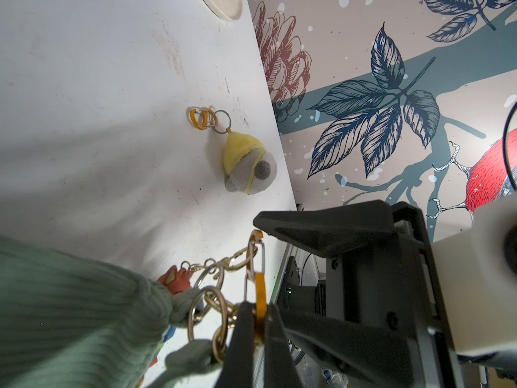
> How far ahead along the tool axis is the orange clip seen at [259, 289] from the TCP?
0.010 m
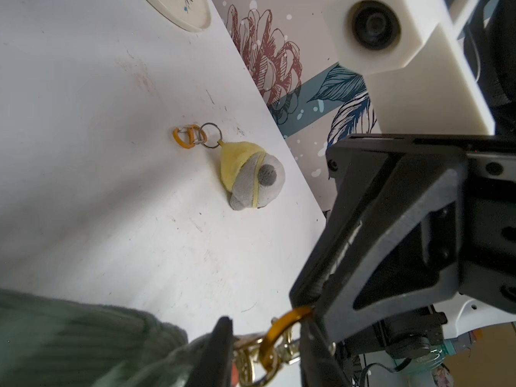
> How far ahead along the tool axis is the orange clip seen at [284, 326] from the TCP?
0.007 m
